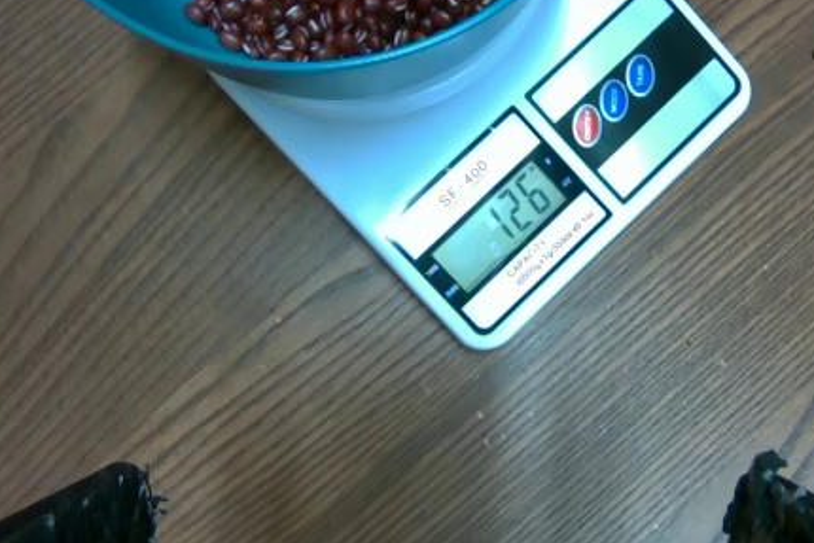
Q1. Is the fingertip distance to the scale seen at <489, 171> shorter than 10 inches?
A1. yep

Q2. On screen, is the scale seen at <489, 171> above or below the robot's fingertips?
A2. above

